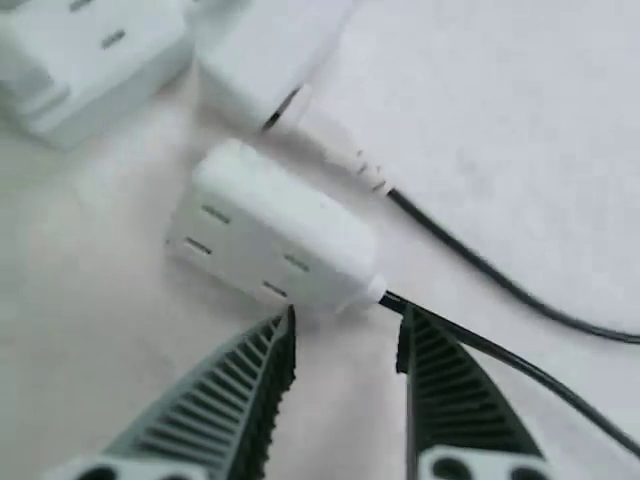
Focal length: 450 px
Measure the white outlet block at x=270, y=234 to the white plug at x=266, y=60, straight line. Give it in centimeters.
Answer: Approximately 4.0 centimeters
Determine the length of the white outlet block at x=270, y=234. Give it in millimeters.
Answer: Approximately 55 millimeters
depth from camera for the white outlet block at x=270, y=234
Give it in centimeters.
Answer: Approximately 10.5 centimeters
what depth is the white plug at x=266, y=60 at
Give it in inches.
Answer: Approximately 4.1 inches
